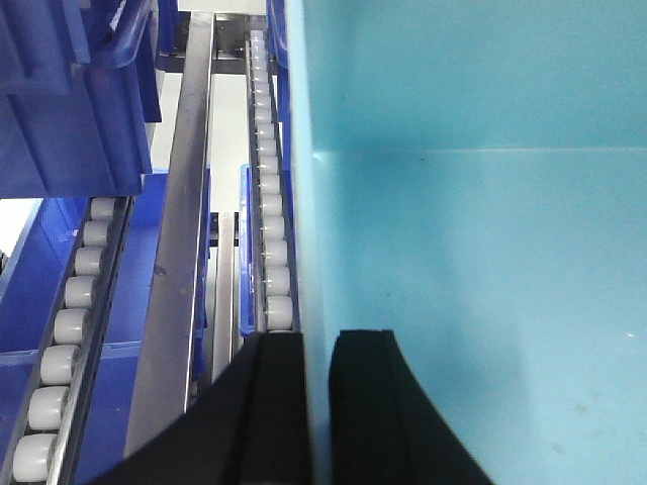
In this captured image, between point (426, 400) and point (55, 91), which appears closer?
point (426, 400)

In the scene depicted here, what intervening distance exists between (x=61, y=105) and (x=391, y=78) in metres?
0.333

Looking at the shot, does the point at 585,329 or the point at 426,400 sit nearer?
the point at 426,400

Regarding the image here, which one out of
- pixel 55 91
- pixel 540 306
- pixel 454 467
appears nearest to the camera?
pixel 454 467

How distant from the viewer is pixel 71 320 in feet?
1.394

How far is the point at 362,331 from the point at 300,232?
0.028 m

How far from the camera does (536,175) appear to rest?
0.234m

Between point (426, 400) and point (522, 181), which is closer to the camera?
point (426, 400)

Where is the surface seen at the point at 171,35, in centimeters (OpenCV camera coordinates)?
(-21.2, -27.9, 76.4)

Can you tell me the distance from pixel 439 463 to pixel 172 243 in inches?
16.32

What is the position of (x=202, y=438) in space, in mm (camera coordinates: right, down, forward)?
(-16, 33, 75)

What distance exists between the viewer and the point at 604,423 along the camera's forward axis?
20.4 centimetres

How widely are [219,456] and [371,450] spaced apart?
0.022m

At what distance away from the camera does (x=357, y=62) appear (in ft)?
0.735

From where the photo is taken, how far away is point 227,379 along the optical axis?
0.093 metres

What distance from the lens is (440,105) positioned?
9.48 inches

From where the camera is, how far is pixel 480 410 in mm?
213

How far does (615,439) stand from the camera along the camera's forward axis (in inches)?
7.98

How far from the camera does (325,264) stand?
238 millimetres

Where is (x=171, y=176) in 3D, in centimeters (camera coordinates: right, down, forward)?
(-14.6, -4.5, 52.3)

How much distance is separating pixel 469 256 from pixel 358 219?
0.054 meters

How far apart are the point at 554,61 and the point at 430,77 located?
0.058 meters

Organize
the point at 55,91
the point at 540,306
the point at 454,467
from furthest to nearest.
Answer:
the point at 55,91 > the point at 540,306 > the point at 454,467
